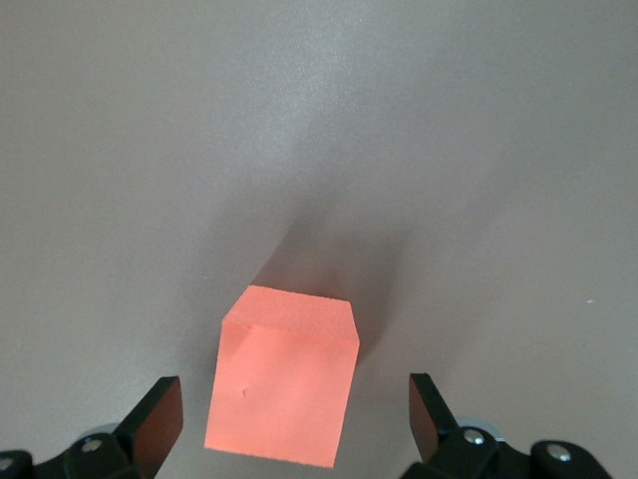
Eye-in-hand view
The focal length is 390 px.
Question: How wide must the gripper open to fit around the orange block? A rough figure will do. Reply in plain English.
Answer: It measures about 2 in.

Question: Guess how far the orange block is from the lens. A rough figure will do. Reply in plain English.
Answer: About 7 in.

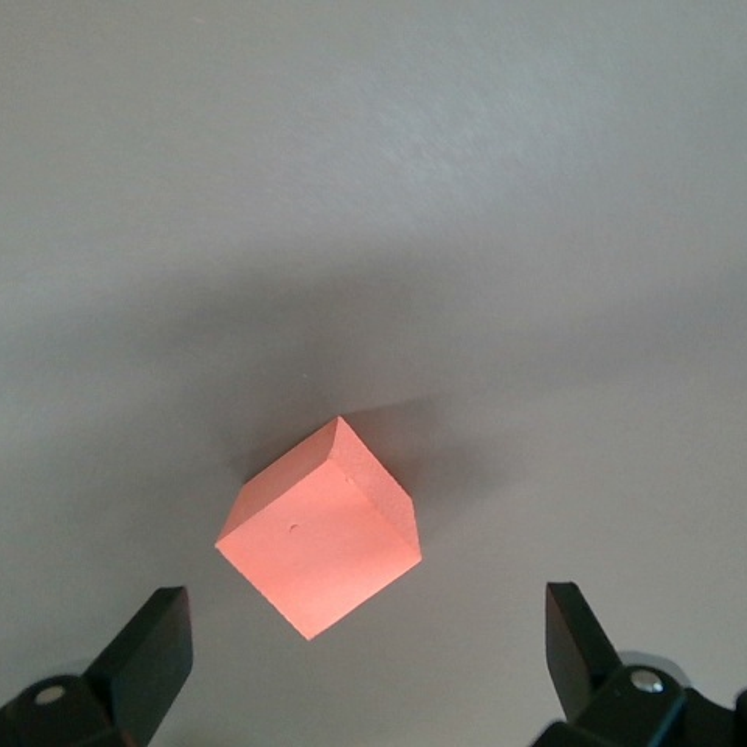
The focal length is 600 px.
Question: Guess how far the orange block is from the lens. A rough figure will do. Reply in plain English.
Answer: About 10 in.

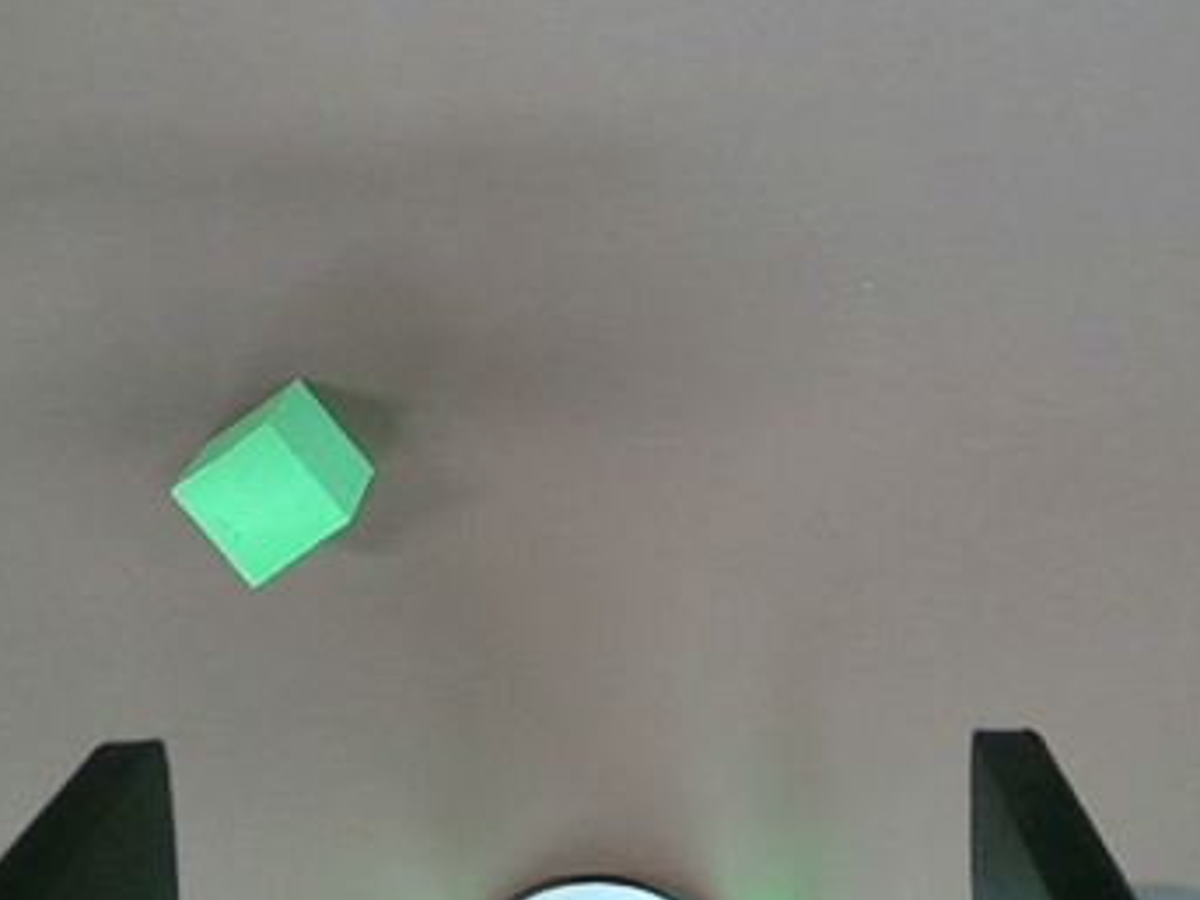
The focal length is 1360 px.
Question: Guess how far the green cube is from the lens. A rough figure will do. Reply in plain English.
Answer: About 25 in.

